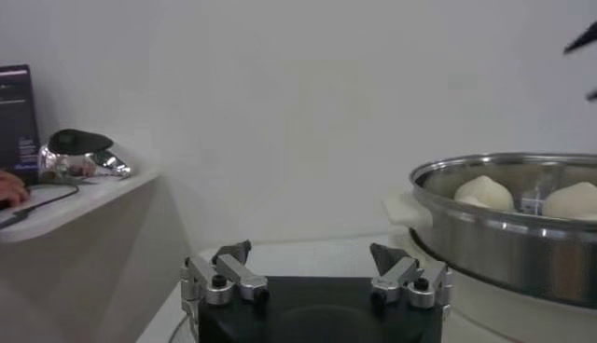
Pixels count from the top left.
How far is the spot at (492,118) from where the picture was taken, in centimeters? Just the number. 66.8
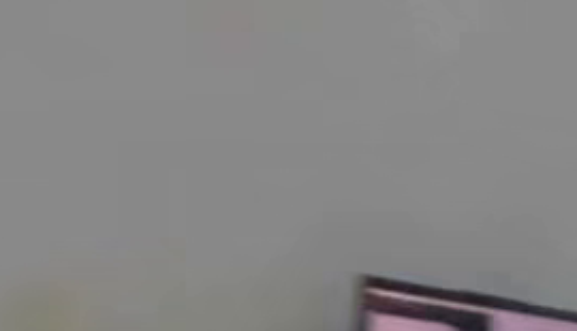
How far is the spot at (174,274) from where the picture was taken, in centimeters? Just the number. 73.2
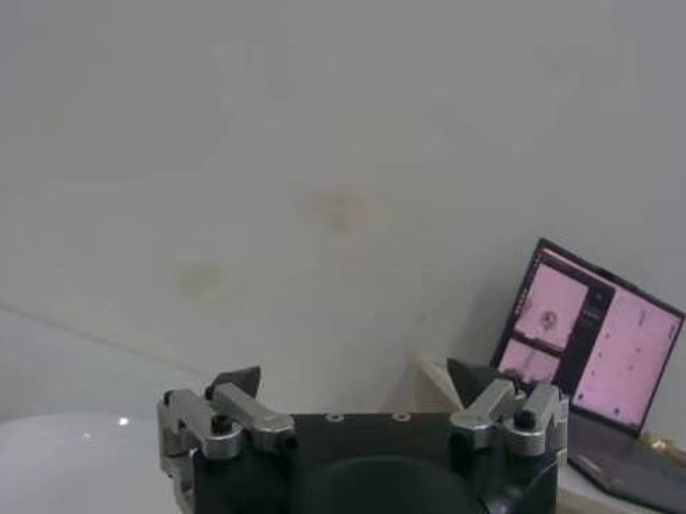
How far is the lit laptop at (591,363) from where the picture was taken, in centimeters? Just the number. 78.7
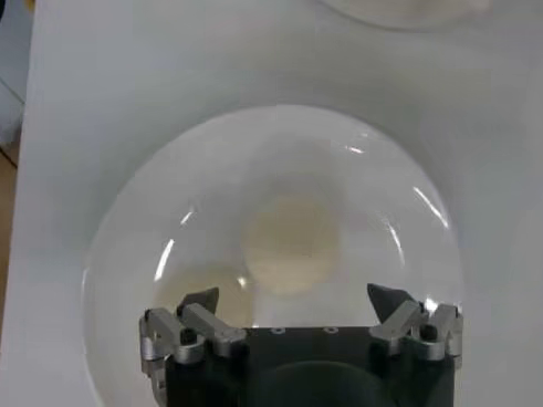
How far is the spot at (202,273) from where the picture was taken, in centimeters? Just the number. 29.1
